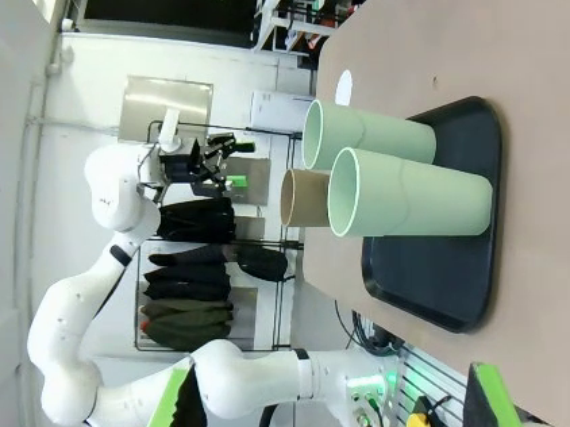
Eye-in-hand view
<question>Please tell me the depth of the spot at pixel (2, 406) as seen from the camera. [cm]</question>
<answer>319.3cm or so.</answer>
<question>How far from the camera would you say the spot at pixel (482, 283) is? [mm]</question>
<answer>I'd say 478mm.</answer>
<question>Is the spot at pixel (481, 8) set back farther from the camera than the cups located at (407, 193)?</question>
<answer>yes</answer>
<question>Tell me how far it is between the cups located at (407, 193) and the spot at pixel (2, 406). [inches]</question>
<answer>About 153.9in.</answer>
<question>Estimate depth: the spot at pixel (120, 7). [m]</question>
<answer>It's about 4.230m away.</answer>
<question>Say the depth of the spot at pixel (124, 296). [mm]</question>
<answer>4102mm or so.</answer>
